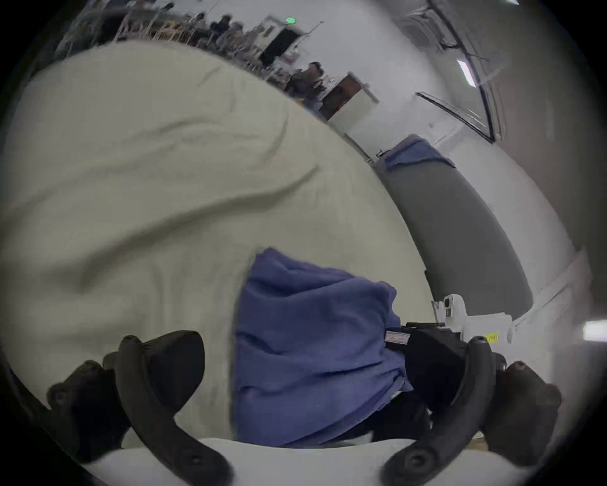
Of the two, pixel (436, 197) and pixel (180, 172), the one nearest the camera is pixel (180, 172).
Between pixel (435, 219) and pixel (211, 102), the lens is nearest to pixel (211, 102).
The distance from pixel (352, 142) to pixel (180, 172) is 809.2 cm.
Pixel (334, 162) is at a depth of 57.8 cm.
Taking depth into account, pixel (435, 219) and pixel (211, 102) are 113.4 cm apart.
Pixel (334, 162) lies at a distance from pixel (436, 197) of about 76.1 cm.
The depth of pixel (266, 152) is 30.1 cm.
